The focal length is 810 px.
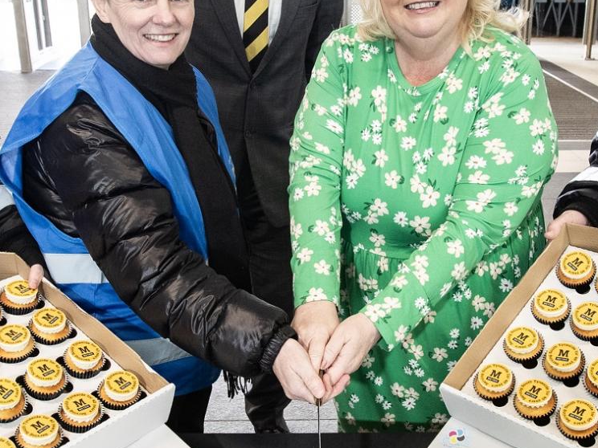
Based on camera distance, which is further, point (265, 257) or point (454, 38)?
point (265, 257)

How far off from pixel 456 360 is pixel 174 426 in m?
0.58

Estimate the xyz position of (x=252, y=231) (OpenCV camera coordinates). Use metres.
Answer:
(-0.13, 0.02, 2.29)

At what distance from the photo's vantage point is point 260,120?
8.30ft

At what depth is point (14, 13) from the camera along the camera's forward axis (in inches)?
352

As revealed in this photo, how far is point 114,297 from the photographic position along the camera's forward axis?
4.61ft

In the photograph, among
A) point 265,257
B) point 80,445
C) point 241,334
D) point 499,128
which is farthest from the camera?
point 265,257

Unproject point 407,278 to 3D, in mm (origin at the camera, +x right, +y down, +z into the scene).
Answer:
(179, 92, 1327)

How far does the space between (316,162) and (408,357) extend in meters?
0.41

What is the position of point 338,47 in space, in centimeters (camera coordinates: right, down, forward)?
(8, -34, 156)

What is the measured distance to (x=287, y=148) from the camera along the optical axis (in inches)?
101

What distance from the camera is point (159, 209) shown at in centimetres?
129

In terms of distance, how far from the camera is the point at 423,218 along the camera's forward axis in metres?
1.47

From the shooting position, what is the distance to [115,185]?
1278 mm

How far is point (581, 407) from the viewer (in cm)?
103

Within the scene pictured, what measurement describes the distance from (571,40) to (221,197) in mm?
11353

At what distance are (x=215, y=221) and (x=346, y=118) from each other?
317mm

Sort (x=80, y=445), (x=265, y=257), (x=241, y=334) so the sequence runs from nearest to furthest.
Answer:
(x=80, y=445) < (x=241, y=334) < (x=265, y=257)

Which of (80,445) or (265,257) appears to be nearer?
(80,445)

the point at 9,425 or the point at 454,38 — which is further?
the point at 454,38

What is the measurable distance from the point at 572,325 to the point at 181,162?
0.71 metres

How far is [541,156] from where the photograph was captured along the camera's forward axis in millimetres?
1415

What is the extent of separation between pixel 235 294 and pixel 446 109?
510 mm
